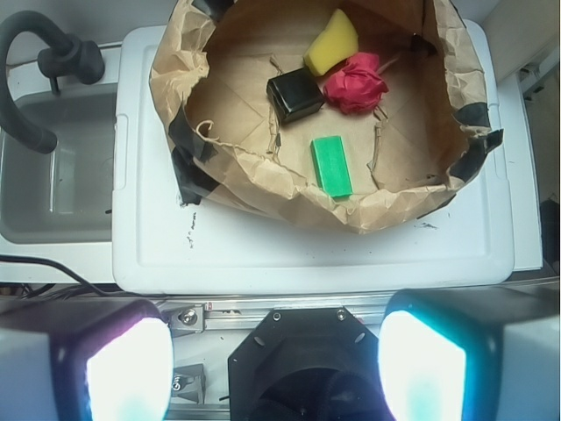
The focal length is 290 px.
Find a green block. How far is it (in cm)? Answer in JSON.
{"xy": [332, 164], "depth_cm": 28.5}
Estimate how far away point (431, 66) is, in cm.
28.3
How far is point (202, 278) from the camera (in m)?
0.288
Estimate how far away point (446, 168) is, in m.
0.269
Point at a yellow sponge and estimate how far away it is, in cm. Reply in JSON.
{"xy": [332, 43], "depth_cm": 27.7}
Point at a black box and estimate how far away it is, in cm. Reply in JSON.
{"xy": [294, 94], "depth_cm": 27.9}
